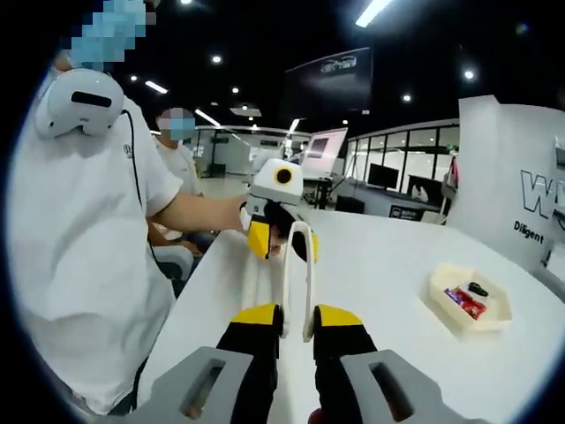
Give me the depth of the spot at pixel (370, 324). 0.19m.
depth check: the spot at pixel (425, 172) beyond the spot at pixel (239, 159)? No.
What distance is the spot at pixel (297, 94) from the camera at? 0.86m.
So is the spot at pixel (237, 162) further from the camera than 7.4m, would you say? No.
